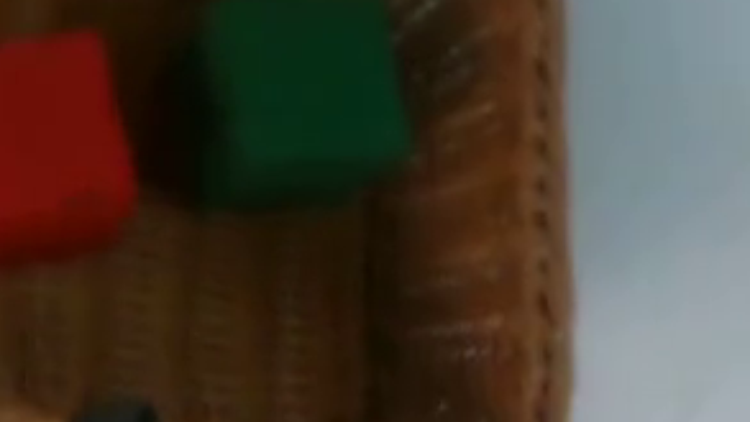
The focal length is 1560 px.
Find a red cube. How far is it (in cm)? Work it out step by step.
Position in the image: (21, 157)
Edge pixels: (3, 45), (38, 260)
Size in the image = √((38 - 3)² + (260 - 45)²) = 218 px
Actual size ≈ 5.8 cm
Distance = focal length × actual size / size in the image = 1560 × 5.8 / 218 = 41.5 cm
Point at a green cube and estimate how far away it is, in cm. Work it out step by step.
Position in the image: (295, 75)
Edge pixels: (201, 103), (401, 93)
Size in the image = √((401 - 201)² + (103 - 93)²) = 200 px
Actual size ≈ 5.4 cm
Distance = focal length × actual size / size in the image = 1560 × 5.4 / 200 = 42.1 cm
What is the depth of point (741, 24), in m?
0.551
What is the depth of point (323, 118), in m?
0.416
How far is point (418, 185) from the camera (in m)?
0.463
